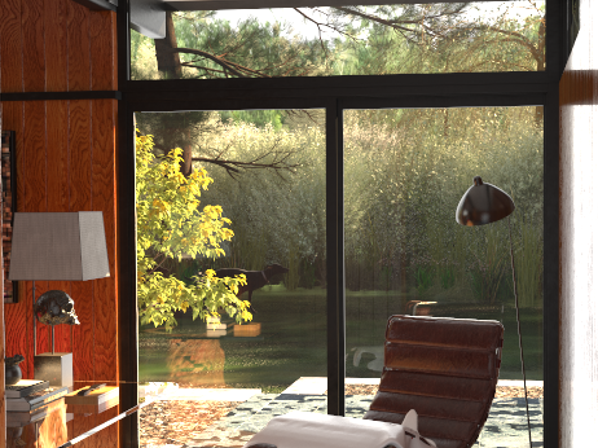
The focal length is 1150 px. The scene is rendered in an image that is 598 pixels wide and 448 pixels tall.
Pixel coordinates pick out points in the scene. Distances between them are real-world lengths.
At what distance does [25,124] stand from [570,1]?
275cm

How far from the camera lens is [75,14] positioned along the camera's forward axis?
19.1 feet

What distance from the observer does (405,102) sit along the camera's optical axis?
5.65 meters

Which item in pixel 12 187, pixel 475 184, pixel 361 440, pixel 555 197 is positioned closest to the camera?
pixel 361 440

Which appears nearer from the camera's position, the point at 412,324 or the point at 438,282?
the point at 412,324

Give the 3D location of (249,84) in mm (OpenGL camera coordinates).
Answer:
(-245, 689, -5727)

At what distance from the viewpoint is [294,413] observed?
4609 millimetres

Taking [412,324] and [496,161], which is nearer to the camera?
[412,324]

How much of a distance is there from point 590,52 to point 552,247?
90.3 inches

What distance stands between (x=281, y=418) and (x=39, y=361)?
1.04m

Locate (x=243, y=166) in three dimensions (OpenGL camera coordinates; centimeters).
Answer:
(-27, 29, -576)

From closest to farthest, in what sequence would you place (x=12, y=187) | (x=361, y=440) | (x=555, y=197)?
1. (x=361, y=440)
2. (x=555, y=197)
3. (x=12, y=187)

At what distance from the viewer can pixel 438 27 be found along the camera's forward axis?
5.57 metres

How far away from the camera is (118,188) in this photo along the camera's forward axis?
5853mm

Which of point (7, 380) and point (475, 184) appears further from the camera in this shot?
point (475, 184)

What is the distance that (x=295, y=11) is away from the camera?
18.7 feet

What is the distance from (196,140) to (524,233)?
66.9 inches

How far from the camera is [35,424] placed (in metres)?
3.99

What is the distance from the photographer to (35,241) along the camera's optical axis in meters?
4.67

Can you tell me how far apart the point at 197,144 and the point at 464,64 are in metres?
1.38

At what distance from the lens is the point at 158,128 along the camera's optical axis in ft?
19.1

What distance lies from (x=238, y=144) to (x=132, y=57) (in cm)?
70

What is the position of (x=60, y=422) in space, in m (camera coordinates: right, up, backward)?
(-0.83, -0.69, -4.01)
